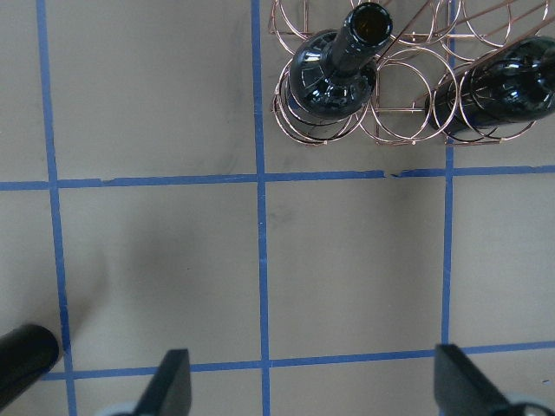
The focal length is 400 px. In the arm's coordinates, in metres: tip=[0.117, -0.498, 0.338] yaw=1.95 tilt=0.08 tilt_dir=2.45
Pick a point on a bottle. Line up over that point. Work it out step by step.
Bottle: at (332, 71)
Spot straight below the gripper: (272, 240)
Offset right in the image ~ 0.038 m
Offset up in the image ~ 0.149 m
Image right, in the arm's axes = (cos(yaw), sin(yaw)) = (cos(1.95), sin(1.95)) = (-0.370, 0.929)
Image up, in the arm's axes = (-sin(yaw), cos(yaw)) = (-0.929, -0.370)
Move = offset right * image right + offset up * image up = 0.038 * (-0.370, 0.929) + 0.149 * (-0.929, -0.370) = (-0.152, -0.020) m
New position = tip + move = (0.117, -0.498) + (-0.152, -0.020) = (-0.035, -0.518) m
Distance to move = sqrt((-0.152)**2 + (-0.020)**2) = 0.153 m
Lined up already (within 0.02 m)? 0.153 >= 0.02, so no
